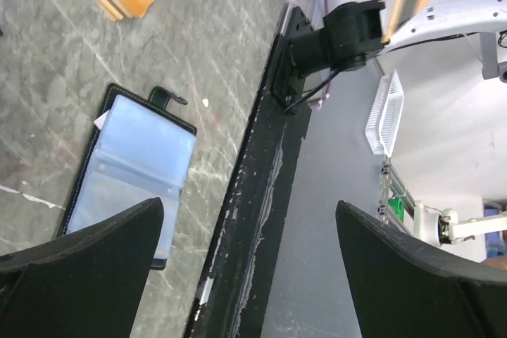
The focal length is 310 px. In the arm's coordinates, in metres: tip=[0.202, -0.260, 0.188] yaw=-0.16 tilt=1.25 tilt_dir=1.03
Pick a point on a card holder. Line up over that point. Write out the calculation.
Card holder: pixel (133, 167)
Spot straight below the gripper: (101, 214)
Offset right in the image ≈ 0.020 m
Offset up in the image ≈ 0.044 m
Image right, in the arm's axes = (cos(yaw), sin(yaw)) = (cos(-0.16), sin(-0.16)) = (0.987, -0.159)
Image up, in the arm's axes = (-sin(yaw), cos(yaw)) = (0.159, 0.987)
Move = offset right · image right + offset up · image up = 0.020 · (0.987, -0.159) + 0.044 · (0.159, 0.987) = (0.027, 0.040) m
Goal = tip + move = (0.202, -0.260) + (0.027, 0.040) = (0.229, -0.220) m
Distance to move = √(0.027² + 0.040²) = 0.048 m
Lined up to begin with (within 0.02 m)? 0.048 ≥ 0.02, so no
